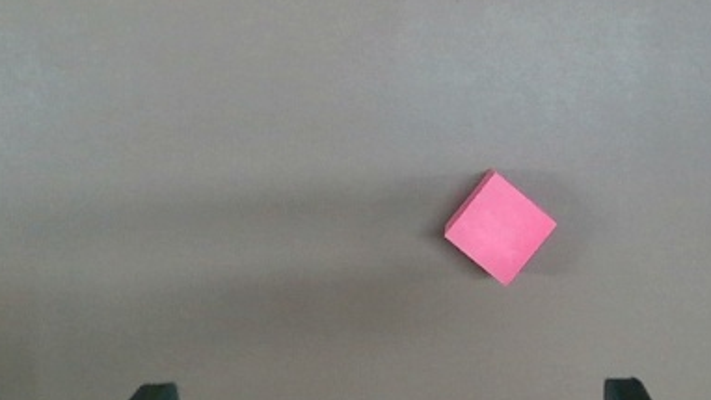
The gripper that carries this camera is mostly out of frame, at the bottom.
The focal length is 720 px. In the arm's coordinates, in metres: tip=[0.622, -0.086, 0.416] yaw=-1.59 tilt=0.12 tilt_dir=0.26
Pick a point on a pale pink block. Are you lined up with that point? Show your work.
Pale pink block: pixel (501, 227)
Where the gripper would land: (442, 203)
Error right in the image ≈ 0.044 m
Error up in the image ≈ -0.013 m
Image right, in the arm's axes = (cos(yaw), sin(yaw)) = (cos(-1.59), sin(-1.59)) = (-0.019, -1.000)
Image up, in the arm's axes = (-sin(yaw), cos(yaw)) = (1.000, -0.019)
Move = error right × image right + error up × image up = 0.044 × (-0.019, -1.000) + (-0.013) × (1.000, -0.019) = (-0.014, -0.044) m
Goal = tip + move = (0.622, -0.086) + (-0.014, -0.044) = (0.608, -0.130) m
Length of the move = √((-0.014)² + (-0.044)²) = 0.046 m
Lined up (within 0.02 m)? 0.046 ≥ 0.02, so no
